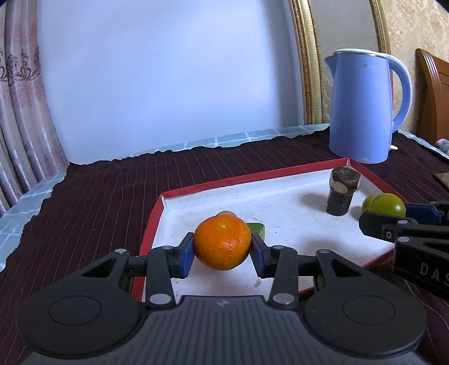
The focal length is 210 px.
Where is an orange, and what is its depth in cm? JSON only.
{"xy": [222, 243], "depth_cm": 12.7}
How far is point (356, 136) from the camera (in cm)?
35.0
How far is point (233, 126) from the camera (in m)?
0.83
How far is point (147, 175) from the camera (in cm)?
44.6
